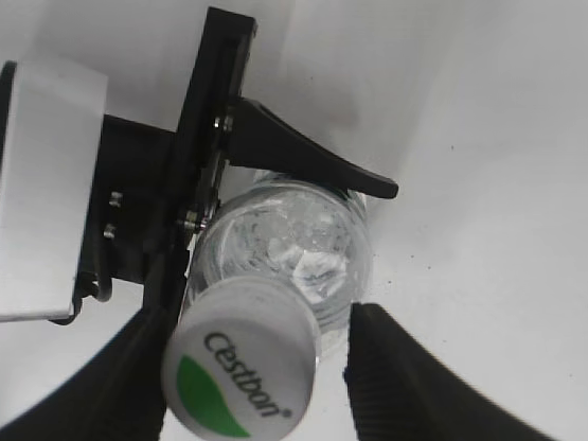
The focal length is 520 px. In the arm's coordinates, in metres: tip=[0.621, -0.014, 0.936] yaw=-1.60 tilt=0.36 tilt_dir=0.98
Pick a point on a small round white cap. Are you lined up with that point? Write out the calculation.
Small round white cap: pixel (241, 372)
Where the gripper would land: (315, 258)
Gap right in the picture ≈ 0.010 m (measured in the arm's xy plane; from this camera angle, the point appears left of the landing spot)
Gap up in the picture ≈ 0.018 m (measured in the arm's xy plane; from this camera angle, the point appears below the landing spot)
Picture right, in the arm's axes = (cos(yaw), sin(yaw)) = (cos(-1.60), sin(-1.60)) = (-0.029, -1.000)
Picture up, in the arm's axes = (-sin(yaw), cos(yaw)) = (1.000, -0.029)
Move = gap right × picture right + gap up × picture up = 0.010 × (-0.029, -1.000) + 0.018 × (1.000, -0.029) = (0.018, -0.011) m
Goal = tip + move = (0.621, -0.014) + (0.018, -0.011) = (0.639, -0.025) m
Distance to move = √(0.018² + (-0.011)²) = 0.021 m
Lined up (within 0.02 m)? 0.021 ≥ 0.02, so no
